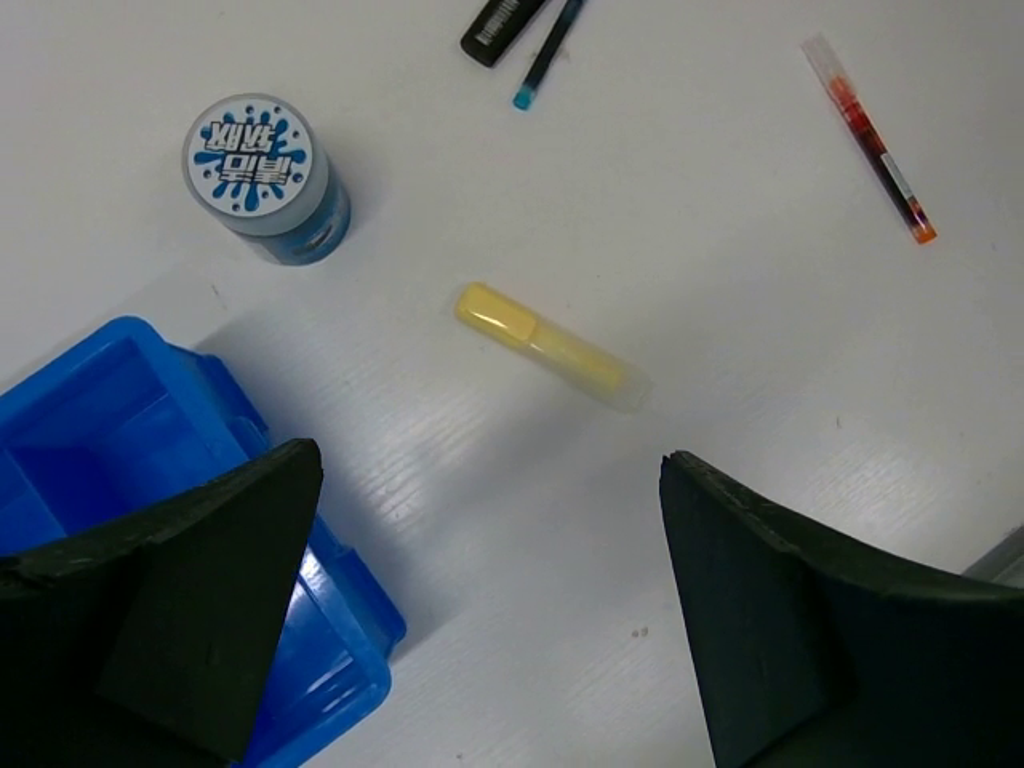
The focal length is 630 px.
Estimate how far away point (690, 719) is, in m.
0.339
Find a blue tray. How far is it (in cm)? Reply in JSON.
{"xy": [133, 420], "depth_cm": 34.0}
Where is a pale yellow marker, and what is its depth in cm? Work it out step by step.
Pixel: (610, 380)
Edge pixels: (461, 295), (643, 398)
Span in pixels = √((643 - 461)² + (398 - 295)²) = 209 px
True span ≈ 11.7 cm
Distance = focal length × true span / span in pixels = 630 × 11.7 / 209 = 35.3 cm
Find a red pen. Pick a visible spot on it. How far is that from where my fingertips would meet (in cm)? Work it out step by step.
Where the fingertips would meet: pixel (486, 460), depth ≈ 14.9 cm
Red pen: pixel (820, 52), depth ≈ 37.9 cm
Ahead = object depth - fingertip depth = 37.9 - 14.9 = 23.0 cm
Right of the fingertips ≈ 19.4 cm
Down from the fingertips ≈ -22.3 cm
Total distance = √(ahead² + right² + down²) = √(23.0² + 19.4² + (-22.3)²) = 37.5 cm
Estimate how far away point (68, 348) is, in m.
0.344
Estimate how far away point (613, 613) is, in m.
0.343
